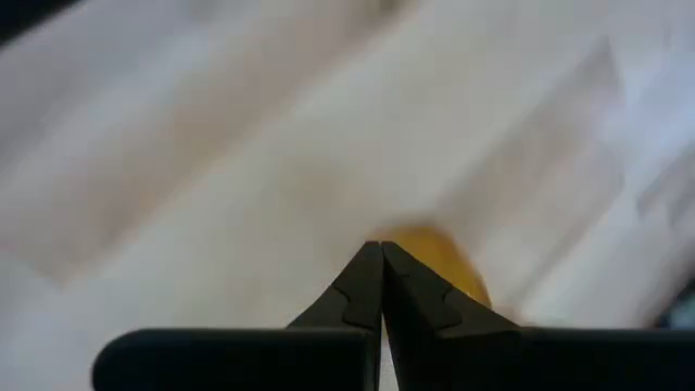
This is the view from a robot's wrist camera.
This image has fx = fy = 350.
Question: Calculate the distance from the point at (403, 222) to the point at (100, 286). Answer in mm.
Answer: 158

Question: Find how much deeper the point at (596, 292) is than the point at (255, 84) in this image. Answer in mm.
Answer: 154

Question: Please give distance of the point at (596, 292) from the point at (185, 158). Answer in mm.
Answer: 357

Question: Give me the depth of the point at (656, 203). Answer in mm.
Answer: 331

